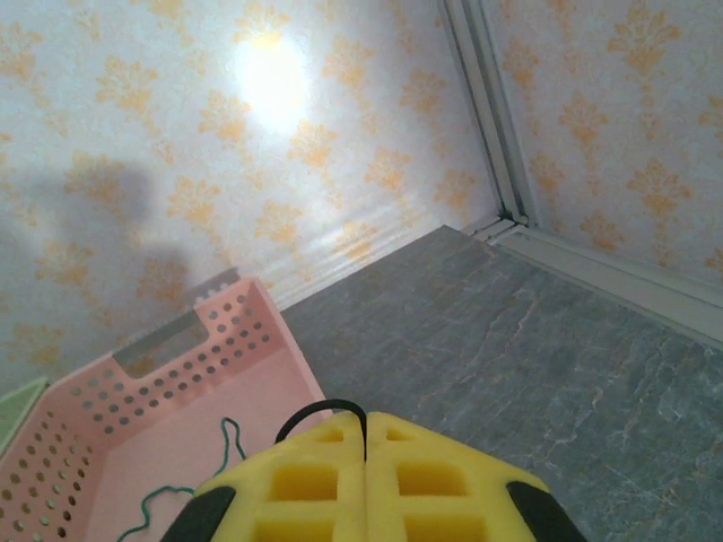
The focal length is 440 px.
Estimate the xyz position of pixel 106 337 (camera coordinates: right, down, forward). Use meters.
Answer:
(-0.285, 0.077, 0.481)

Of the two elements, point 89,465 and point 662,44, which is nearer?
point 662,44

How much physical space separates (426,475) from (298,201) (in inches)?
17.82

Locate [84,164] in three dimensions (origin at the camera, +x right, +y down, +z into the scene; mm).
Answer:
(-275, -101, 427)

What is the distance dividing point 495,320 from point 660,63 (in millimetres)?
226

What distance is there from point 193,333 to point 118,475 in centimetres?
13.1

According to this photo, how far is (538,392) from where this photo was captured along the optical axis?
28.0 cm

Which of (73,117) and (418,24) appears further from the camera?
(418,24)

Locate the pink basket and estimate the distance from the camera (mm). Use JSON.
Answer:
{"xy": [171, 385], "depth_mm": 412}

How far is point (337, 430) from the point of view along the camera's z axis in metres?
0.08

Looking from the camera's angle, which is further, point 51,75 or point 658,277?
point 51,75

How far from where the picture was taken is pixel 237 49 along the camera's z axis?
1.438 ft

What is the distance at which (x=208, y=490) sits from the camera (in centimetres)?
6.4

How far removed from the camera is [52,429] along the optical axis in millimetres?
357

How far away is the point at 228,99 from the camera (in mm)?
449

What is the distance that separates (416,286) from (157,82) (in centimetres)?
32.4

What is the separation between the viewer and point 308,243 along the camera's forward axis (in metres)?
0.52

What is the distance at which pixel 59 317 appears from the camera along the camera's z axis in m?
0.46
